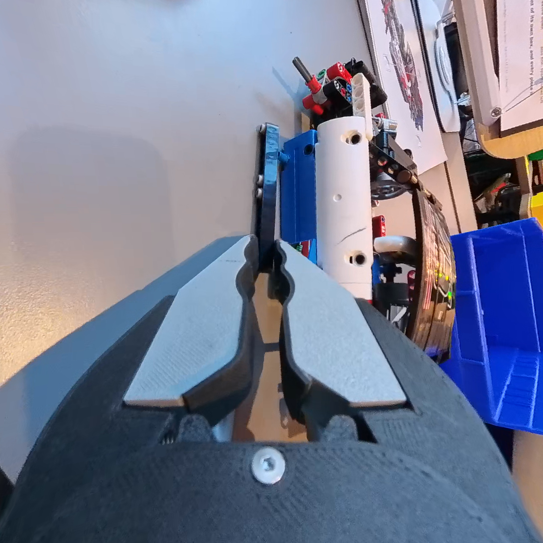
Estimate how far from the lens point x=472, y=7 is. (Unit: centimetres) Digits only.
35.8
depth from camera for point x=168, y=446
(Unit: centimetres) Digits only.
5.2
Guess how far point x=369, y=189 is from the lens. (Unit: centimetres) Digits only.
14.9
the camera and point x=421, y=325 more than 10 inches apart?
No
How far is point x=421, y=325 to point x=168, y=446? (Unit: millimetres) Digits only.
124
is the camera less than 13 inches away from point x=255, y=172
Yes
